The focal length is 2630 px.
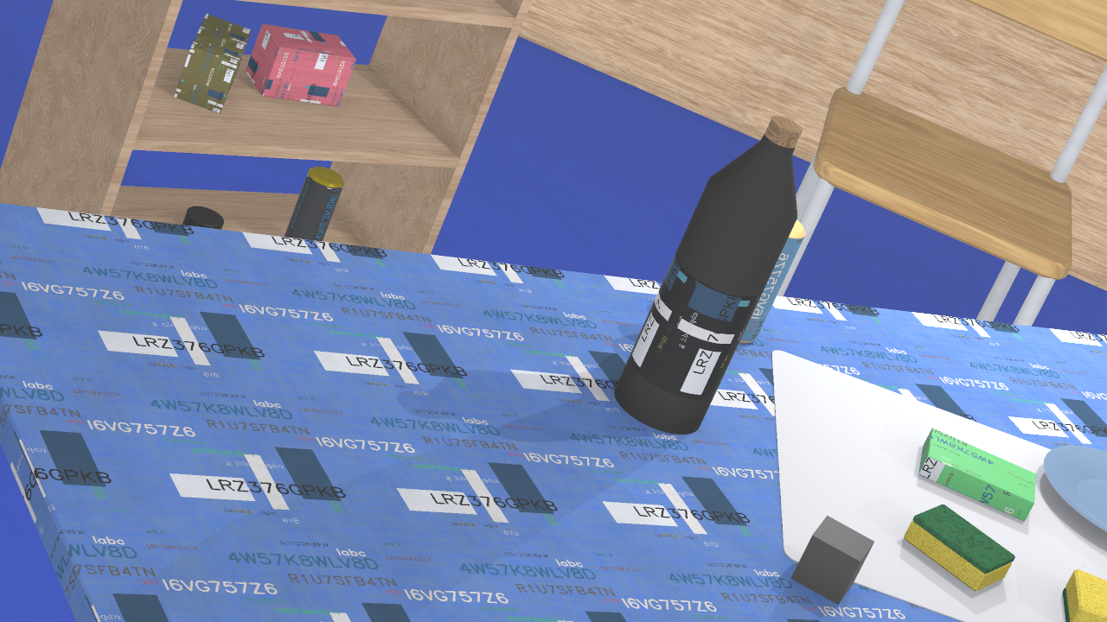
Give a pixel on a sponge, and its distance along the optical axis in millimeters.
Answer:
(959,547), 2408 millimeters

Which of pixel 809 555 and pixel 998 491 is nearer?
pixel 809 555

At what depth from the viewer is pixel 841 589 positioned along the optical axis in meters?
2.283

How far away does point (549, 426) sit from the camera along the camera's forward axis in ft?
7.803

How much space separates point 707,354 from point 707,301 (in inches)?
2.18

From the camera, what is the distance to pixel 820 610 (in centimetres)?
227.2

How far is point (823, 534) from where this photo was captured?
2.288m

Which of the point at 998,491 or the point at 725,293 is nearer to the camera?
the point at 725,293

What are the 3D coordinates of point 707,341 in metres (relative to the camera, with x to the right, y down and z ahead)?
(0.141, 0.028, 2.409)

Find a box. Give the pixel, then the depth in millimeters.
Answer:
[978, 474], 2565 millimeters

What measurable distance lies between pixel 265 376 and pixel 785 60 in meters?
3.272

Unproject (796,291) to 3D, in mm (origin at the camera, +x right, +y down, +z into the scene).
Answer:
(449, -36, 4870)

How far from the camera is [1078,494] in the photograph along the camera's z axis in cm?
265.7

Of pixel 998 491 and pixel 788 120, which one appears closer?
pixel 788 120

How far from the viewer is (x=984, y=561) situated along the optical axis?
2.402m

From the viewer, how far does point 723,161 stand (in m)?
5.301

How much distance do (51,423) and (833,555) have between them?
680mm

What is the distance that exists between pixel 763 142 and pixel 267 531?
1.984 ft

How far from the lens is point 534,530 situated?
2.209 meters
